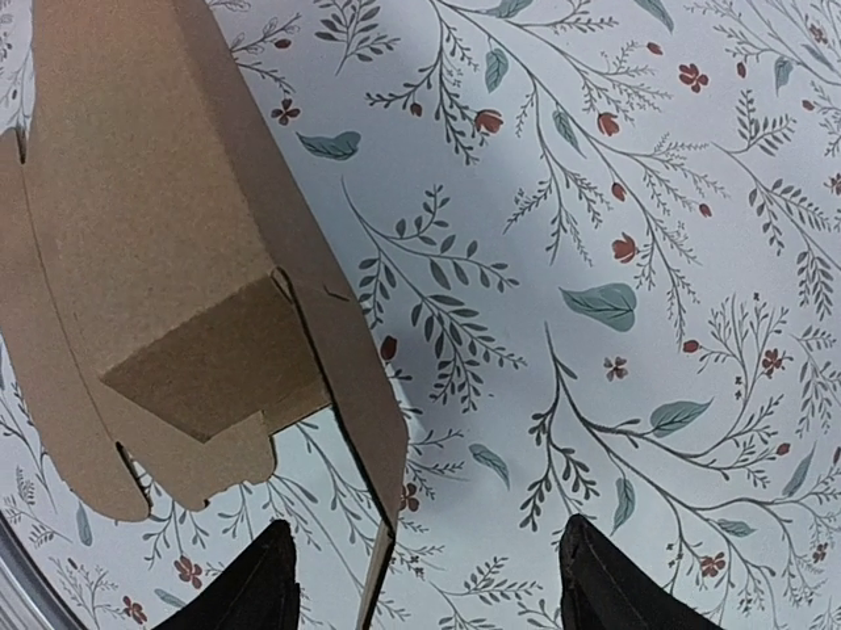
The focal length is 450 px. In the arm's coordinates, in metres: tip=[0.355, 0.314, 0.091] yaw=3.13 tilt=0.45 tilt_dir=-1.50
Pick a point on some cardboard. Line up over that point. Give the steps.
Cardboard: at (181, 320)
Spot straight below the gripper: (435, 448)
Error right in the image ≈ -0.047 m
Error up in the image ≈ 0.051 m
Image right, in the arm's axes = (cos(yaw), sin(yaw)) = (cos(3.13), sin(3.13)) = (-1.000, 0.012)
Image up, in the arm's axes = (-sin(yaw), cos(yaw)) = (-0.012, -1.000)
Move = error right × image right + error up × image up = -0.047 × (-1.000, 0.012) + 0.051 × (-0.012, -1.000) = (0.046, -0.052) m
Target = tip + move = (0.355, 0.314) + (0.046, -0.052) = (0.401, 0.262) m
Distance to move = √(0.046² + (-0.052)²) = 0.069 m
Lined up before the move (within 0.02 m)? 0.069 ≥ 0.02, so no
